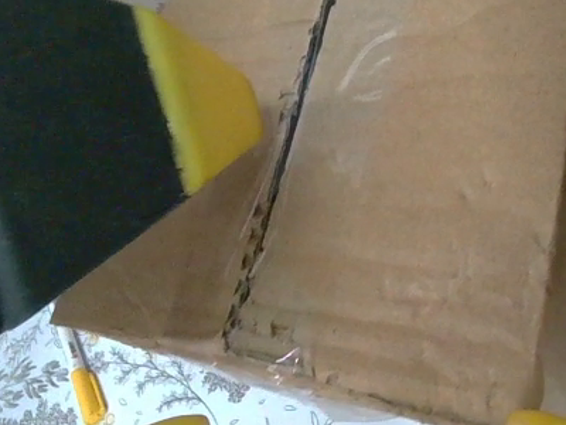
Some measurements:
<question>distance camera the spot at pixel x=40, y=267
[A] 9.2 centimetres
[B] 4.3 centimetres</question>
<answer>[A] 9.2 centimetres</answer>
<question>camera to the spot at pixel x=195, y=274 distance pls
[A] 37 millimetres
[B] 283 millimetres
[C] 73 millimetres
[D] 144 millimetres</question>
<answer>[D] 144 millimetres</answer>
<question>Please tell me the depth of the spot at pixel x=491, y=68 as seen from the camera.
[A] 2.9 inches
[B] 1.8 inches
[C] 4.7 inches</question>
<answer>[C] 4.7 inches</answer>
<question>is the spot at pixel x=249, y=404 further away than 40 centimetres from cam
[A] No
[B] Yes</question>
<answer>[A] No</answer>
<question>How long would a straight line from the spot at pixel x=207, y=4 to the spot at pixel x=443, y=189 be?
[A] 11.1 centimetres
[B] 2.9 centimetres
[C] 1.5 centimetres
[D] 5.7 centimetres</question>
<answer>[A] 11.1 centimetres</answer>
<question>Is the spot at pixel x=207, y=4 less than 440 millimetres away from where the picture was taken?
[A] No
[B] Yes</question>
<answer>[B] Yes</answer>
